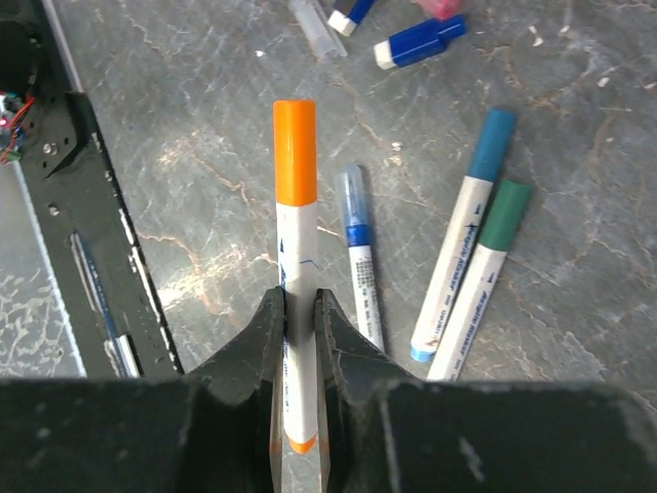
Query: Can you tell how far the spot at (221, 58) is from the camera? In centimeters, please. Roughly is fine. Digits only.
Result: 28
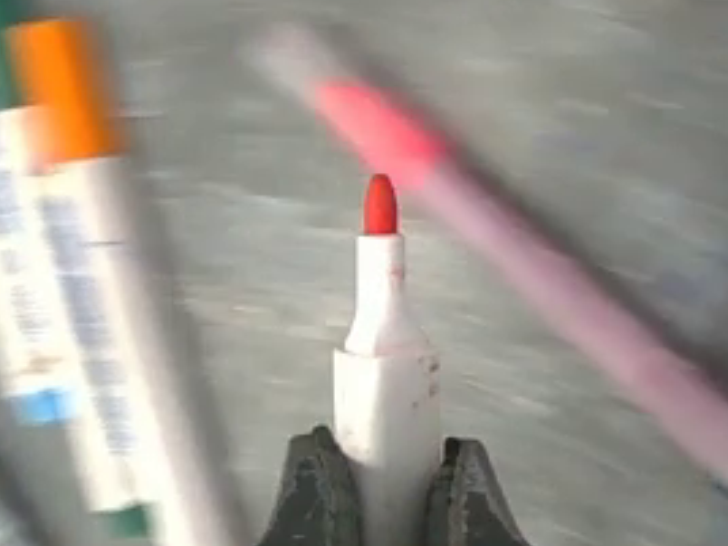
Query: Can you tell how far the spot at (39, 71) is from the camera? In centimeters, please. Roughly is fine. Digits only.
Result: 25
